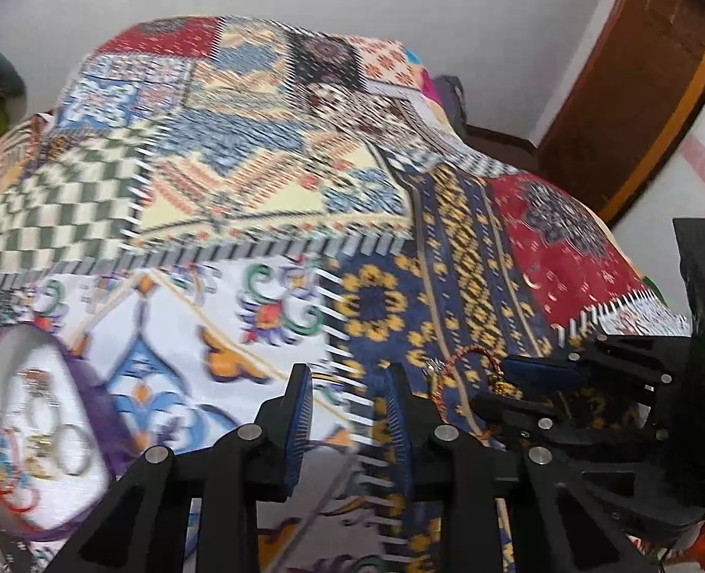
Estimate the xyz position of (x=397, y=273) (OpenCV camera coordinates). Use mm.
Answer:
(27, -8, 183)

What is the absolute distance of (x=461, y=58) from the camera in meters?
1.208

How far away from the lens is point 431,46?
1.132m

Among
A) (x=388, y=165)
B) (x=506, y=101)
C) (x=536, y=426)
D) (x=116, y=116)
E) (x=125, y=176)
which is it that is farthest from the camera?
(x=506, y=101)

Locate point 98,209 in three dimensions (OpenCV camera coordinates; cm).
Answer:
(-15.7, -4.9, 14.3)

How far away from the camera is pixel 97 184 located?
144 mm

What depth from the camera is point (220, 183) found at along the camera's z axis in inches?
6.58

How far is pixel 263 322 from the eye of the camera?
15.0 cm

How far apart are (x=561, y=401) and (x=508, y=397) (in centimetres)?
4.7

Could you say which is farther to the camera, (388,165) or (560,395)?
(388,165)

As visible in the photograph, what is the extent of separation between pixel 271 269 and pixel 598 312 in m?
0.215

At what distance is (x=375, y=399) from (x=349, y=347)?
31 millimetres

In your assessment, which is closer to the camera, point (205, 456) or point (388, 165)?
point (205, 456)

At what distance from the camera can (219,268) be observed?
0.154m

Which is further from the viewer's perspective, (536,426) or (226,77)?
(226,77)

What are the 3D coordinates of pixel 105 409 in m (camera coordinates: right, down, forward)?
(-0.112, 0.055, 0.100)

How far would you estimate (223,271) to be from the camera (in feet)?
0.505

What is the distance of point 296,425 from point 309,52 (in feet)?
2.003

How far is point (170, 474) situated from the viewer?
0.056 meters

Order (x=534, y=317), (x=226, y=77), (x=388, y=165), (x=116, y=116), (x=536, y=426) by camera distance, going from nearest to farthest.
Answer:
(x=536, y=426) → (x=534, y=317) → (x=388, y=165) → (x=116, y=116) → (x=226, y=77)

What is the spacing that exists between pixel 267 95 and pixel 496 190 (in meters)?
0.375

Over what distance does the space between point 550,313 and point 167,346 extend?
0.783 feet

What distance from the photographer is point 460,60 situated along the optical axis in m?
1.219
